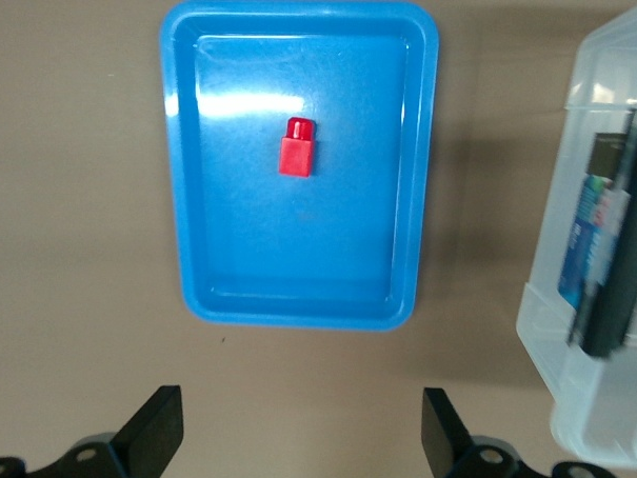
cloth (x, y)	Not in frame.
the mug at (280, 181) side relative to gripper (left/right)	Not in frame.
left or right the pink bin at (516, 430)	Pink bin not found.
